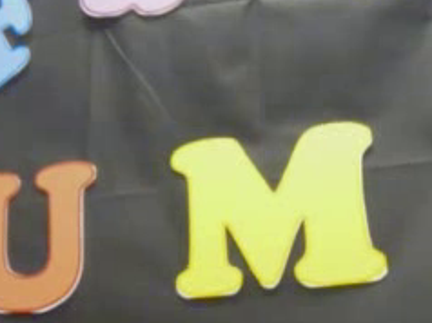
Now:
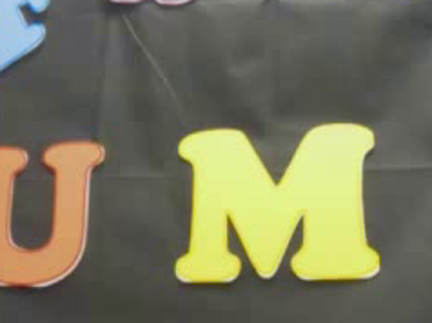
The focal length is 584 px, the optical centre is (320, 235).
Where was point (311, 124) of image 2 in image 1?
[305, 125]
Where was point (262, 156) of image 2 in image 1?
[257, 163]
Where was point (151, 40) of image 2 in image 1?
[136, 53]
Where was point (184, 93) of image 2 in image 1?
[172, 104]
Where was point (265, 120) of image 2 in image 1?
[258, 125]
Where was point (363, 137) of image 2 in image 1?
[360, 134]
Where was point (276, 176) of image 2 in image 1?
[273, 182]
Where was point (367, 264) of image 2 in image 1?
[374, 266]
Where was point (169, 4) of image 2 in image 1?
[151, 15]
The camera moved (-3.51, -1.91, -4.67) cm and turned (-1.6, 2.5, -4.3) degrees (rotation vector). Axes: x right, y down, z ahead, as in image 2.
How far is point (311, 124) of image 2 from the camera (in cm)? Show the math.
Match in image 1: (305, 125)
Lens distortion: too large to triangulate
Depth by eye ~ 101.2 cm
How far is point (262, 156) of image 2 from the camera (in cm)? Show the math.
Match in image 1: (257, 163)
Lens distortion: too large to triangulate
Depth by eye ~ 100.9 cm
